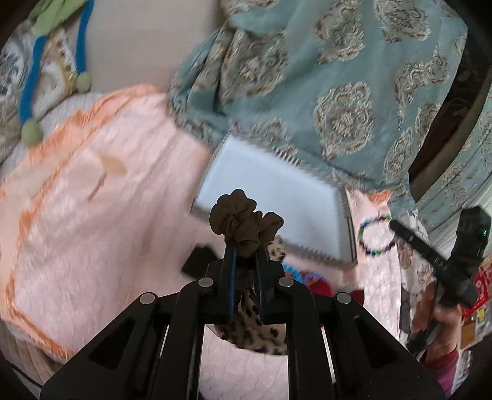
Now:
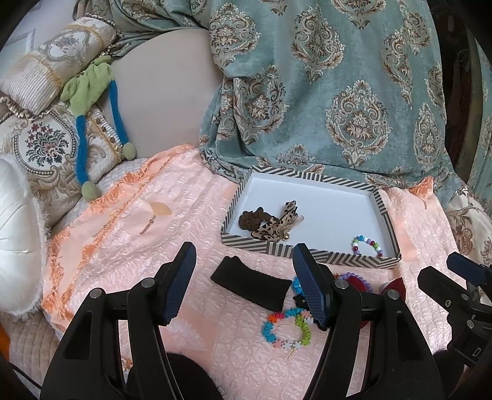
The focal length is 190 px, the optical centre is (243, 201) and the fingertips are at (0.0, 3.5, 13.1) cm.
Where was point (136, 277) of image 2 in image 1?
[88, 267]
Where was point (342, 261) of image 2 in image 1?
[307, 256]
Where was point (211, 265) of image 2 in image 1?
[178, 252]
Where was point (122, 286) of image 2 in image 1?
[73, 278]
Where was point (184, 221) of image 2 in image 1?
[142, 186]
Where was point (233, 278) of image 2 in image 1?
[205, 270]
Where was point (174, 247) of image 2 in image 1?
[131, 221]
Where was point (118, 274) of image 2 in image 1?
[67, 264]
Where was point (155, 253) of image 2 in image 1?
[110, 231]
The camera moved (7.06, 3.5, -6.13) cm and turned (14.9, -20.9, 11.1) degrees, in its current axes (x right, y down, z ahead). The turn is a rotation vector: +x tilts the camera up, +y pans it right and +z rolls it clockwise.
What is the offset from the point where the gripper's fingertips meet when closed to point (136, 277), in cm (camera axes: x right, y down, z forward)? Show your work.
Same point in image 1: (88, 267)
Lens distortion: too large to triangulate
Depth ≈ 24.9 cm
Right of the camera ≈ -17.0 cm
Down from the camera ≈ 12.0 cm
Offset = (right, down, depth) - fingertips = (-17.0, 12.0, 24.9) - (0.0, 3.5, 13.1) = (-17.0, 8.5, 11.8) cm
Between the fingers? no
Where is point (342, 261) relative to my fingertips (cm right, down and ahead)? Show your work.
Same point in image 1: (307, 256)
Lens distortion: significant, but it mostly cancels in the depth
Corrected for the turn = (307, 256) rotated by (-14.9, 20.9, -11.1) degrees = (437, 311)
Disparity in x = 437 - 342 = 95 px
Pixels from centre = 437 - 243 = 194 px
Depth = (focal length · move right - pixels from centre · move ahead) / disparity = (190 · 7.06 - 194 · (-6.13)) / 95 = (1341.4 - (-1189.22)) / 95 = 2530.62 / 95 = 26.6 cm
Right of the camera ≈ 15.9 cm
Down from the camera ≈ 9.6 cm
Offset = (right, down, depth) - fingertips = (15.9, 9.6, 26.6) - (0.0, 3.5, 13.1) = (15.9, 6.1, 13.5) cm
Between the fingers? no
